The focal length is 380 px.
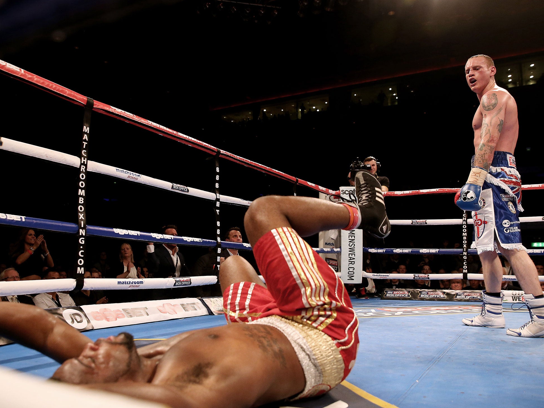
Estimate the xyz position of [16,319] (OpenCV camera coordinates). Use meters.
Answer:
(-0.55, 0.25, 0.81)

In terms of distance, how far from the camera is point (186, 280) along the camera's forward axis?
2533mm

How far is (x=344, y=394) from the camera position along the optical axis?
108cm

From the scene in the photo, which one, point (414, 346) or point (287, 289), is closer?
point (287, 289)

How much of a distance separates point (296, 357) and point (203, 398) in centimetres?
34

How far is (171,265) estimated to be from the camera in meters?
3.72

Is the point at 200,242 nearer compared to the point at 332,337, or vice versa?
the point at 332,337

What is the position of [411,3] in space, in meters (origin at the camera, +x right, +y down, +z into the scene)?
(2.61, -3.76, 7.27)

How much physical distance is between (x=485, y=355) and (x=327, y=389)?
0.87 metres

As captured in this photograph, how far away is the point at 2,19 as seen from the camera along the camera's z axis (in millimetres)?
305

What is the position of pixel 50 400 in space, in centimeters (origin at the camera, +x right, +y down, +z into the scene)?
(-14, 13, 24)

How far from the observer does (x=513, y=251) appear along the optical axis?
2314mm

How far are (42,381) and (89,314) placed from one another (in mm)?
1906

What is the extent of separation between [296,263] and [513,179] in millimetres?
1972

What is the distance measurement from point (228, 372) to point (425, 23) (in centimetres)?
888

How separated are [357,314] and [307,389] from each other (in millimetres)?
1994

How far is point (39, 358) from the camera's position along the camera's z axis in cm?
131

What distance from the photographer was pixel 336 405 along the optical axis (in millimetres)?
991

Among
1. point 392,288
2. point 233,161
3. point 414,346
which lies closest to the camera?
point 414,346

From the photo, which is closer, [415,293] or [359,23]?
[415,293]

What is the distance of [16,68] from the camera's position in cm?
174

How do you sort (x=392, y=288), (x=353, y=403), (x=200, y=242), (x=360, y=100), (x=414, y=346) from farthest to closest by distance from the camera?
(x=360, y=100) → (x=392, y=288) → (x=200, y=242) → (x=414, y=346) → (x=353, y=403)

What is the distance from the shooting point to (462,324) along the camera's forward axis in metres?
2.44
